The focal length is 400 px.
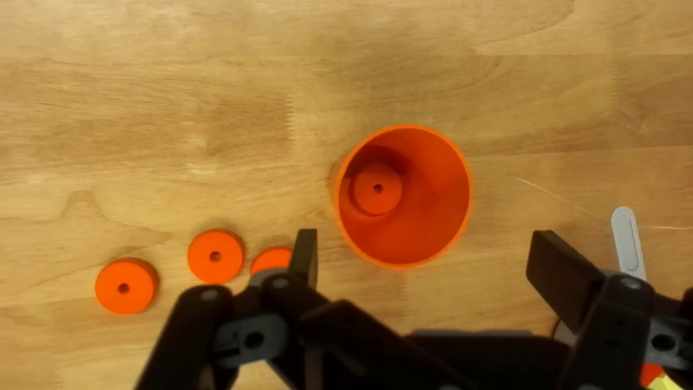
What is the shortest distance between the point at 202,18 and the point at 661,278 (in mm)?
435

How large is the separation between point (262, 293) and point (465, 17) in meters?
0.27

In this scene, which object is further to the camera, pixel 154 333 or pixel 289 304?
pixel 154 333

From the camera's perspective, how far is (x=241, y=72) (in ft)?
0.87

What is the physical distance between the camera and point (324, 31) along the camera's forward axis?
0.27m

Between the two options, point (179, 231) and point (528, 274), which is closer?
point (528, 274)

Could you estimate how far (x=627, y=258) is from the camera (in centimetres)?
28.1

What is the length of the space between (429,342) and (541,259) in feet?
0.27

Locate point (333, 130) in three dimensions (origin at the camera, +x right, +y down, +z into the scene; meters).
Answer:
(-0.010, -0.047, 0.282)

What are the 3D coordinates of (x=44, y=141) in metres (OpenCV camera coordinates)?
(-0.188, -0.034, 0.246)

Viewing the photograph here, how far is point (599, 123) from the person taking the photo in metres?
0.33

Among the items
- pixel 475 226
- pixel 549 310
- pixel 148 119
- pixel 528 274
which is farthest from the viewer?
pixel 549 310

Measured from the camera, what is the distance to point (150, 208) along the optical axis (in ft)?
0.86

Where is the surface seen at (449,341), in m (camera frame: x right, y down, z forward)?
(0.024, 0.034, 0.094)

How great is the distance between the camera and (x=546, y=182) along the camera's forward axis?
1.063 feet

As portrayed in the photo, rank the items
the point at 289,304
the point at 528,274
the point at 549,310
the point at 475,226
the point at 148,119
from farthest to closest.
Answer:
the point at 549,310 → the point at 475,226 → the point at 148,119 → the point at 528,274 → the point at 289,304

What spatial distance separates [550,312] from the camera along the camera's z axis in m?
0.34

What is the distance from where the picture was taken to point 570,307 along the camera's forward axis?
131 mm

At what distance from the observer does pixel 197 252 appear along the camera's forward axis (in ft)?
0.86

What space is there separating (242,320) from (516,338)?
0.07 m

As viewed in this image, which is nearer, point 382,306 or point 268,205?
point 268,205

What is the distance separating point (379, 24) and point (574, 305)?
224mm

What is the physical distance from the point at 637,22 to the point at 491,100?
144mm
